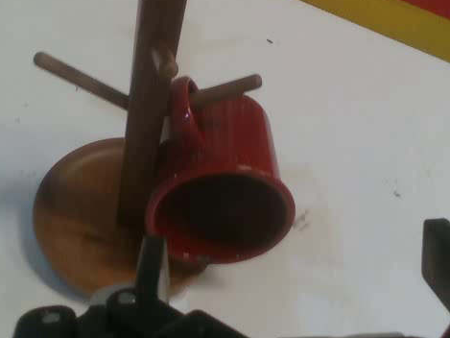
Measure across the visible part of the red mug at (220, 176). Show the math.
Physical size ~ 8.6 cm
Edge pixels: (158, 164), (287, 189)
Size in the image = sqrt((287 - 158)**2 + (189 - 164)**2) = 131 px
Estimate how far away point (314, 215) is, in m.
0.503
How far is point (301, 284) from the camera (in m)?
0.457
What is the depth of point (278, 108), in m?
0.585
